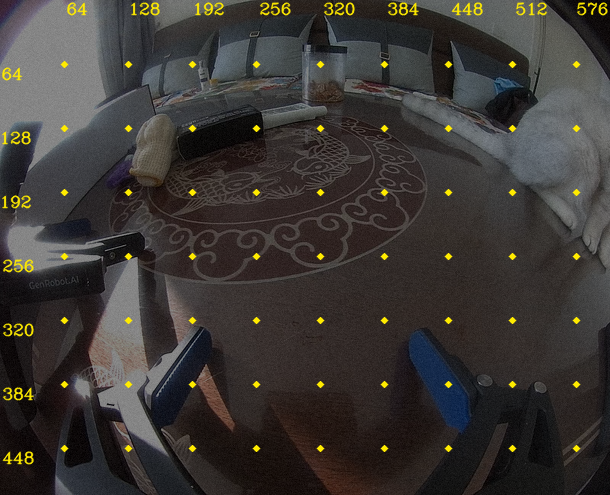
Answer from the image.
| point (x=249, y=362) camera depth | 10.7 cm |
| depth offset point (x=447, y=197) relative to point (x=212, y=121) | -3.3 cm |
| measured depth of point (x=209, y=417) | 8.8 cm |
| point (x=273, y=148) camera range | 23.7 cm |
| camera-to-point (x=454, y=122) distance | 30.7 cm |
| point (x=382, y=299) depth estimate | 12.8 cm |
